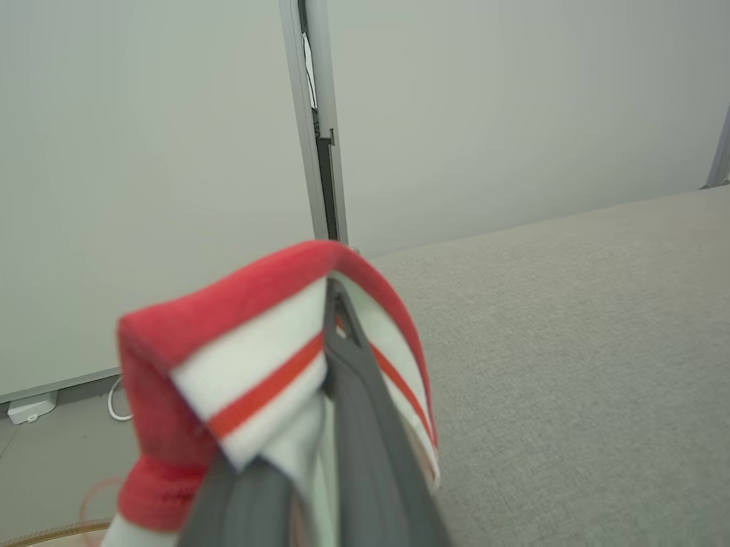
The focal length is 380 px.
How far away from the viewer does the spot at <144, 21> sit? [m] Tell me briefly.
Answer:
From the lens, the spot at <144, 21> is about 0.530 m away.
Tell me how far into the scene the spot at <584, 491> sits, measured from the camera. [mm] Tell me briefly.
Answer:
The distance between the lens and the spot at <584, 491> is 231 mm.
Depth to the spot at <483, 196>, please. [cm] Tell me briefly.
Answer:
The distance from the camera to the spot at <483, 196> is 89.5 cm.
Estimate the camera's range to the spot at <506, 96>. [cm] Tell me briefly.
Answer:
From the lens, the spot at <506, 96> is about 79.8 cm away.
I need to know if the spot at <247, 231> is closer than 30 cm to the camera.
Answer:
no
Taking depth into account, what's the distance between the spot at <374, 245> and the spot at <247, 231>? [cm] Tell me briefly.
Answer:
Going straight from the spot at <374, 245> to the spot at <247, 231> covers 28.8 cm.
